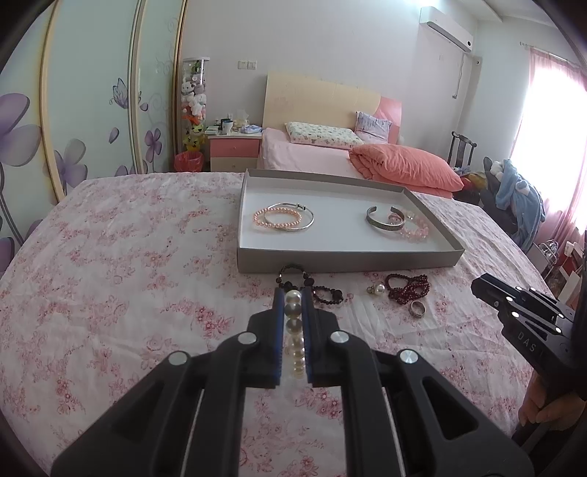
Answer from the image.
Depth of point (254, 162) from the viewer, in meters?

1.904 meters

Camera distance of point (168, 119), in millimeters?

1610 millimeters

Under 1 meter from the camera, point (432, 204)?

Yep

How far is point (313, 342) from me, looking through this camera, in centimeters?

7.3 centimeters

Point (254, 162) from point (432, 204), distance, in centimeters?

169.3 centimeters

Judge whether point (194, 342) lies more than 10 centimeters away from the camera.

Yep

